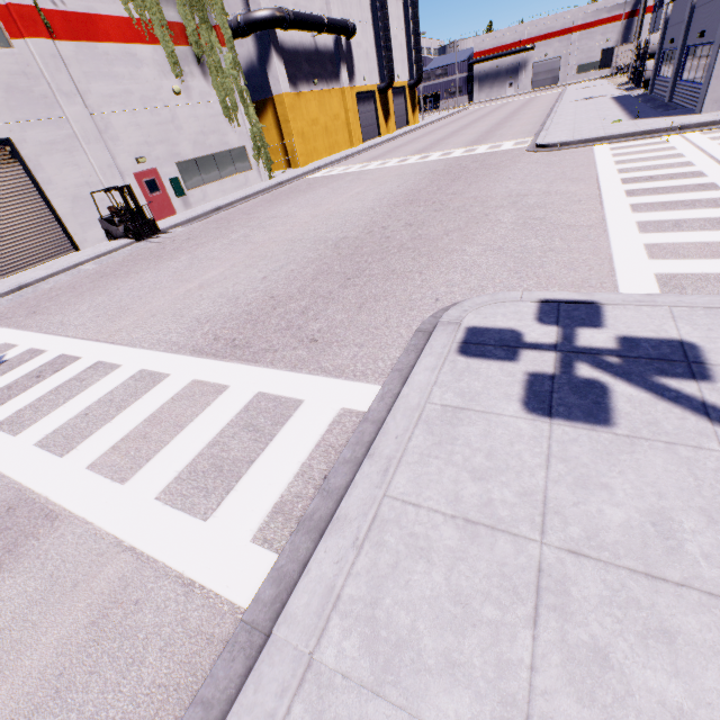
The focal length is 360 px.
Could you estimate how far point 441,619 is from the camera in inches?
93.0

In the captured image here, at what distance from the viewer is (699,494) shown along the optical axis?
8.87 feet

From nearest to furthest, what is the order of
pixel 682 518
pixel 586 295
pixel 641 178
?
pixel 682 518 < pixel 586 295 < pixel 641 178

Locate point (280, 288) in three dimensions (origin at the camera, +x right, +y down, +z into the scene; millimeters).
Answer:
(-1890, -1702, 8578)

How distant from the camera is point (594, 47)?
6769cm

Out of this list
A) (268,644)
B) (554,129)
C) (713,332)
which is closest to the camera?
(268,644)

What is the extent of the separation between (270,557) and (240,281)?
25.5ft

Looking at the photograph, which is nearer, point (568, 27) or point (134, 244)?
point (134, 244)

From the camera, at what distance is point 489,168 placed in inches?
626

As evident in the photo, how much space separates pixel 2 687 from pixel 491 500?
4.06m

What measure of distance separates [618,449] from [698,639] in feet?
4.57

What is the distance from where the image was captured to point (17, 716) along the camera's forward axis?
2.60m

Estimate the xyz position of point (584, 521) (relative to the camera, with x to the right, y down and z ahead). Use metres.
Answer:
(1.68, 1.21, 2.70)

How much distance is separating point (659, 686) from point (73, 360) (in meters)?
9.44

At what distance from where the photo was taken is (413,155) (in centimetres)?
2438

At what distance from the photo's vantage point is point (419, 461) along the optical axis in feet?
11.2

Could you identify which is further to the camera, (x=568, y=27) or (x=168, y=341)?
(x=568, y=27)

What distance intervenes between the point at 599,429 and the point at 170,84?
25304 mm

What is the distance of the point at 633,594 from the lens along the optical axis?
2279 millimetres

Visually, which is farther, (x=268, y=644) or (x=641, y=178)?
(x=641, y=178)

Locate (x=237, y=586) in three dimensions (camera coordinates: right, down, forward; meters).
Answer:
(-1.03, 1.91, 3.04)

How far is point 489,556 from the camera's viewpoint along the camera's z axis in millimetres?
2621

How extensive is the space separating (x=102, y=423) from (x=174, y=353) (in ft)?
5.96
